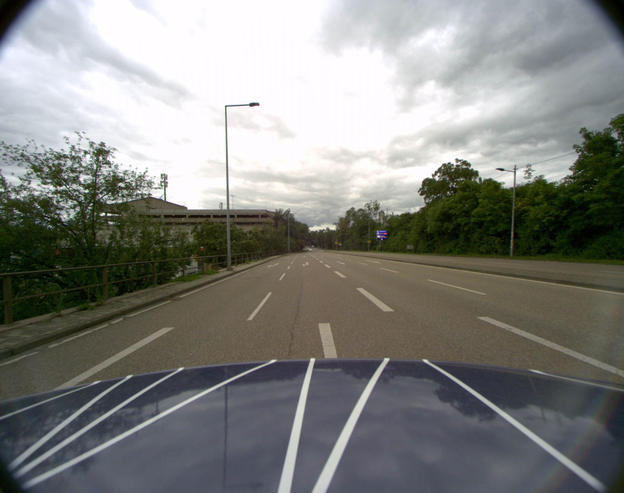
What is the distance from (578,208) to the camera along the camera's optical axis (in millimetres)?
15097

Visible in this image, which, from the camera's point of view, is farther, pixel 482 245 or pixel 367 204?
pixel 367 204

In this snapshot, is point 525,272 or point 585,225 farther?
point 585,225

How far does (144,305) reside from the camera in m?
6.55

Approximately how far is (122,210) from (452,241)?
32138 mm

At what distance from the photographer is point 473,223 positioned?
23.6m

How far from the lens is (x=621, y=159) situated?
13.0 meters

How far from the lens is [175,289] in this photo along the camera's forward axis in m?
8.79

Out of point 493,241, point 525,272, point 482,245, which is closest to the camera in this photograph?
point 525,272

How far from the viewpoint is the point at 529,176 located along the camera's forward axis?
19.6 meters

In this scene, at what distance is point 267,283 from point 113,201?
263 inches

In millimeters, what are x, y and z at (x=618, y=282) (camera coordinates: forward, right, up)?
(8245, 11470, -1237)

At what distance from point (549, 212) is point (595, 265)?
531 cm

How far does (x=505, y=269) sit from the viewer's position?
12.9 m

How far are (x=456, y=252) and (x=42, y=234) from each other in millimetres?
32762

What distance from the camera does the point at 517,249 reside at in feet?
64.8

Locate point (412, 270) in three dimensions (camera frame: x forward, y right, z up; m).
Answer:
(14.33, 6.50, -1.38)

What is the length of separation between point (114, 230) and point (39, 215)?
4246 millimetres

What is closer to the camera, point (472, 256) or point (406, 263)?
point (406, 263)

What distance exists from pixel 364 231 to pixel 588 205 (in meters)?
52.6

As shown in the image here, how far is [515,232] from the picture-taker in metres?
19.7

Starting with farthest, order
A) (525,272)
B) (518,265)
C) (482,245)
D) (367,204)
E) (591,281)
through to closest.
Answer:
(367,204)
(482,245)
(518,265)
(525,272)
(591,281)

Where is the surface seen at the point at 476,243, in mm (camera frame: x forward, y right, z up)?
(24456, 18177, 668)
